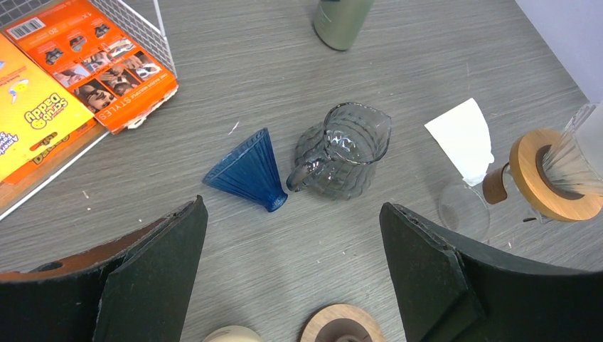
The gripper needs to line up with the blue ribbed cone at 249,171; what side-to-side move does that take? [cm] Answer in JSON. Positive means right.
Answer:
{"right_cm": -5.3}
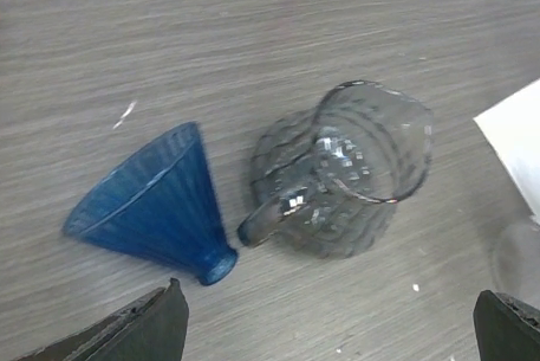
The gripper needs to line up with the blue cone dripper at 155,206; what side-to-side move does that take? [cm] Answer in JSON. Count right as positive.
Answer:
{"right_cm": -9.6}
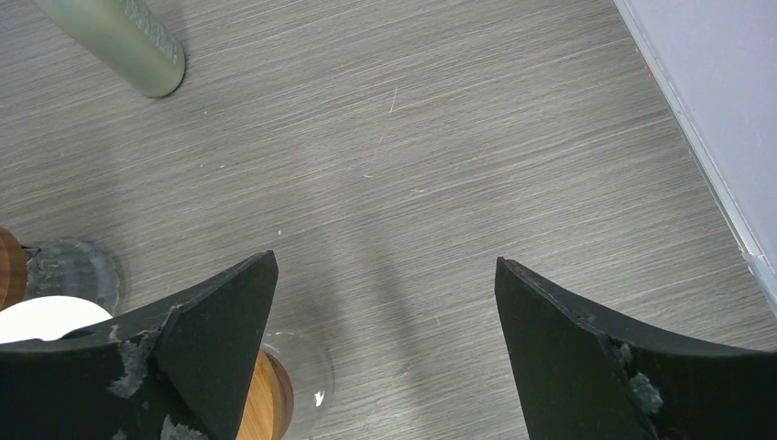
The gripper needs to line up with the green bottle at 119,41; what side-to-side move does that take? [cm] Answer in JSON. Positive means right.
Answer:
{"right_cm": -22.8}
